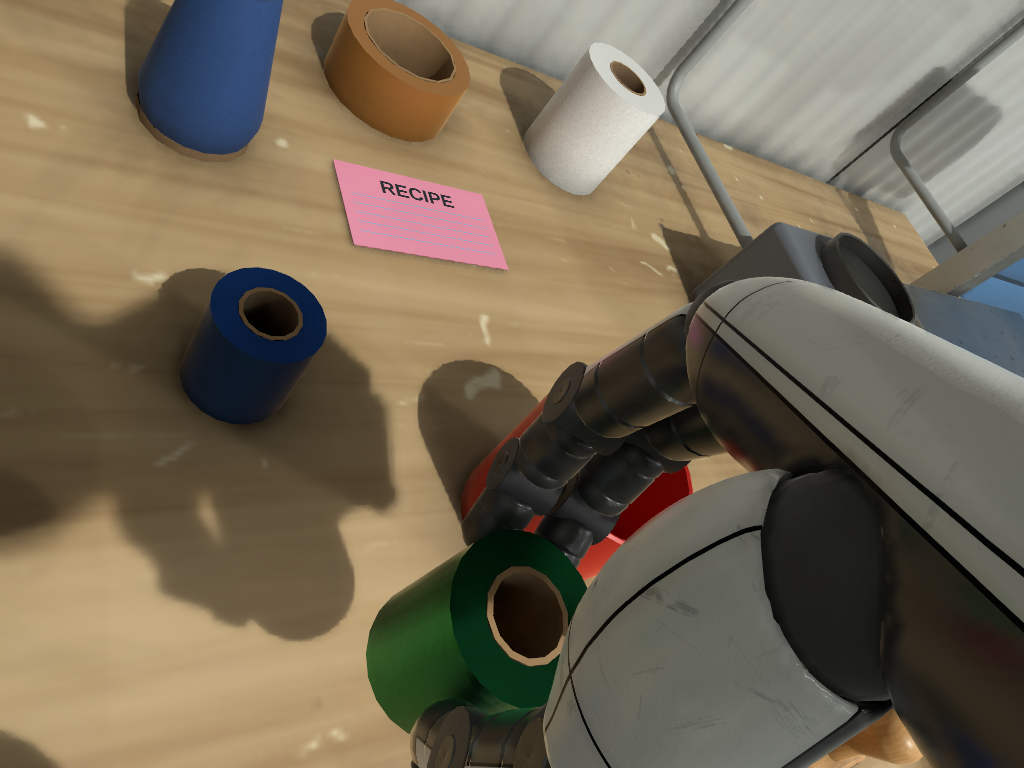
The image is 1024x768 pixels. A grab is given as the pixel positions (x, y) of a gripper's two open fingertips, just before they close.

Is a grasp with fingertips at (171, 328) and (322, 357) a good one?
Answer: Yes

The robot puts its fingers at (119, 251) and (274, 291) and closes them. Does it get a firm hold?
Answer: No

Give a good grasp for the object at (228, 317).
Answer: [[176, 311], [321, 383]]

